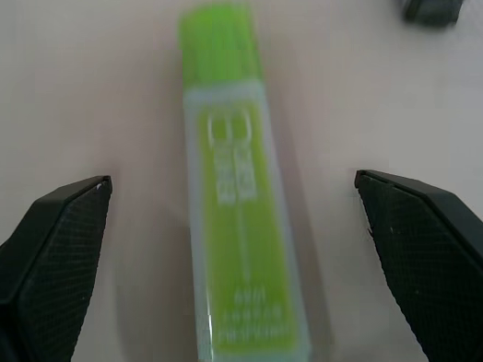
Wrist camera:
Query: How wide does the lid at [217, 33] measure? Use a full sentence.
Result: The physical width of the lid at [217, 33] comes out to 0.023 m.
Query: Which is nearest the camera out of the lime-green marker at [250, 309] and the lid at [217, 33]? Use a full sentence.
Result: Of the lime-green marker at [250, 309] and the lid at [217, 33], the lower depth value goes to the lime-green marker.
